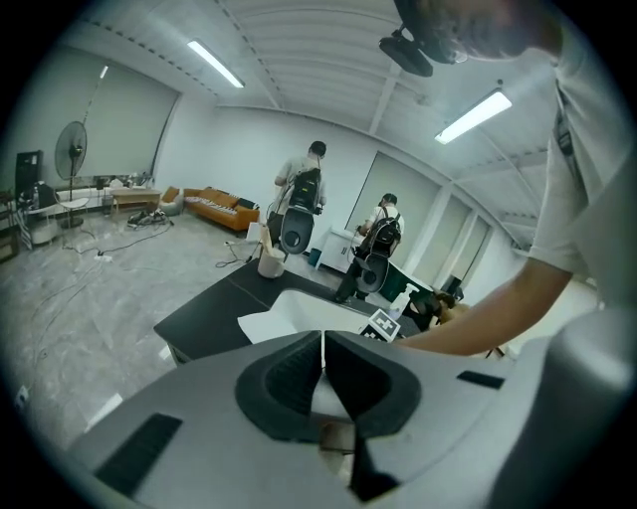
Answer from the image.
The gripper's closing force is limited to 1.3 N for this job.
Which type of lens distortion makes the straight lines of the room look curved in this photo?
Fisheye
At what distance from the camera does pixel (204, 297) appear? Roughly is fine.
1 ft
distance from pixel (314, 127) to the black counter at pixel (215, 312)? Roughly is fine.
11 ft
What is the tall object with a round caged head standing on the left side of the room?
A standing fan
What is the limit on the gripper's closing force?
1.3 N
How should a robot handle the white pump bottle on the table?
Grip it gently around the body, keeping it upright and avoiding the pump top.
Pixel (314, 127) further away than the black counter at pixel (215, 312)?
yep
